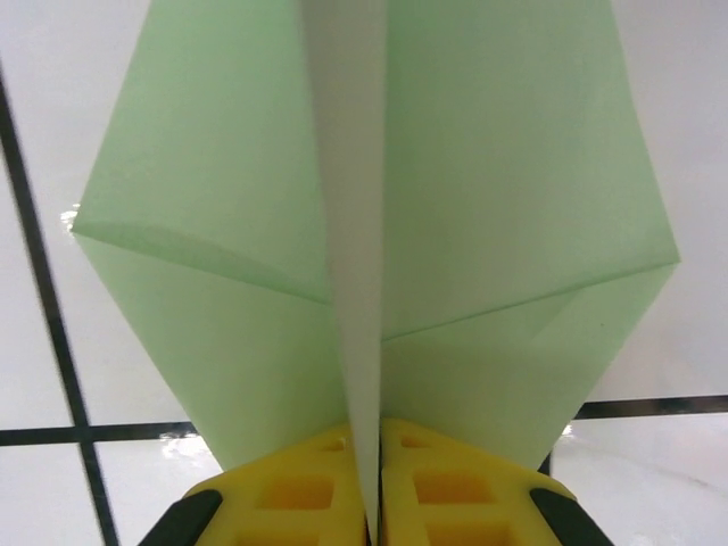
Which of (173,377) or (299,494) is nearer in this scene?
(299,494)

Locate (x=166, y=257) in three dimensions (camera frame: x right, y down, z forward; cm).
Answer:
(-3.8, -0.4, 8.7)

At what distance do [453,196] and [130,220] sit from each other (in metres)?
0.062

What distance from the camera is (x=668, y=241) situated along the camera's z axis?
84mm

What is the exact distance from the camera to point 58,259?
8.9 cm

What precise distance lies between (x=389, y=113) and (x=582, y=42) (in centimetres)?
3.5

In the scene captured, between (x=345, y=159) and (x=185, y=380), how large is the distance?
0.056m

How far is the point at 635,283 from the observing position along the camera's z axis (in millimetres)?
86

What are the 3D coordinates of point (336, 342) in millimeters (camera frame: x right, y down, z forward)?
(-6, 13, 90)

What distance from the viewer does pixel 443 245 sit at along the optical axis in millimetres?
85

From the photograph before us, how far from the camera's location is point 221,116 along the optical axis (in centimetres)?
8.1

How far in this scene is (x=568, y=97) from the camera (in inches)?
3.08

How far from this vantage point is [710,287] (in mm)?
86

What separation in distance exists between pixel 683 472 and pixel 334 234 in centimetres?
9.1

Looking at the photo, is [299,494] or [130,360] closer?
[299,494]

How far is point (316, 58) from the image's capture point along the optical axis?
78 millimetres

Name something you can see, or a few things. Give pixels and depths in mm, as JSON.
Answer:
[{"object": "slim pale green paper plane", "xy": [217, 217], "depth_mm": 85}]
